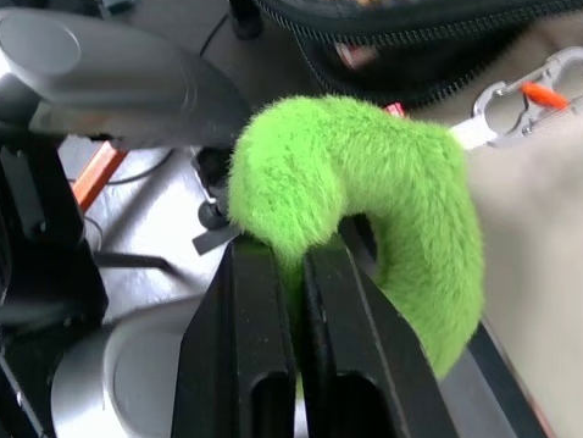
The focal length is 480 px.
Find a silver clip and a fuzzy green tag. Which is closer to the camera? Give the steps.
Silver clip: pixel (544, 87), depth ≈ 15.7 cm
Fuzzy green tag: pixel (384, 183), depth ≈ 9.8 cm
Compare the depths: 9.8 < 15.7
Answer: fuzzy green tag
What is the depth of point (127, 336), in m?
0.241
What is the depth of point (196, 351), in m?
0.067
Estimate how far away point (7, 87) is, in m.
0.288
